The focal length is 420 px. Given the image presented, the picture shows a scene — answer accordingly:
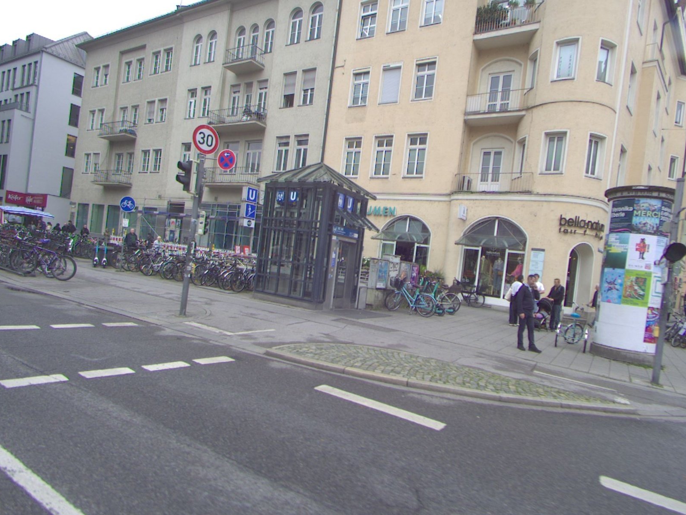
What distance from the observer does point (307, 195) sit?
1471 centimetres

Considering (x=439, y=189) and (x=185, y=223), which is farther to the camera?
(x=185, y=223)

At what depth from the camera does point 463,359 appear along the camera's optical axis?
25.3 ft

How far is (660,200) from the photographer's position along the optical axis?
9798 millimetres

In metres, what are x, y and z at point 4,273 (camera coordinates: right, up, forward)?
(-9.26, -0.43, 11.98)

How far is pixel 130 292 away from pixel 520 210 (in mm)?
15268

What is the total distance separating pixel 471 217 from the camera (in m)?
19.4

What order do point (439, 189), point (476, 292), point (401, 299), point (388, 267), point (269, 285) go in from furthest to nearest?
point (439, 189), point (476, 292), point (401, 299), point (388, 267), point (269, 285)

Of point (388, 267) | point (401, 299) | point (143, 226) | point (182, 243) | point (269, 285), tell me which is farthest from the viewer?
point (143, 226)

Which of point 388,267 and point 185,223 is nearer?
point 388,267

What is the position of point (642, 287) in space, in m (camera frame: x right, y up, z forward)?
(7.16, -0.69, 9.82)

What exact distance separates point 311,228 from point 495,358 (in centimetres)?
608

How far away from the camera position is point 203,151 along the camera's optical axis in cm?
895

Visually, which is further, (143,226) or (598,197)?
(143,226)

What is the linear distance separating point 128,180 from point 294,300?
30.9 m

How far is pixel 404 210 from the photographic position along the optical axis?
865 inches

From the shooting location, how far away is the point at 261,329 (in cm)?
827

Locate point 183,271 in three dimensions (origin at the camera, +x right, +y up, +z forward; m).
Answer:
(-5.72, -0.48, 15.44)

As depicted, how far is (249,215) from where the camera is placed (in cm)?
2174

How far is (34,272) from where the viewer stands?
13.1 meters

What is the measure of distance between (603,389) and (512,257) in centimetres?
1641

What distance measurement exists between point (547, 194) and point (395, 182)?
7.68 metres

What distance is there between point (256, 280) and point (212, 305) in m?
2.63
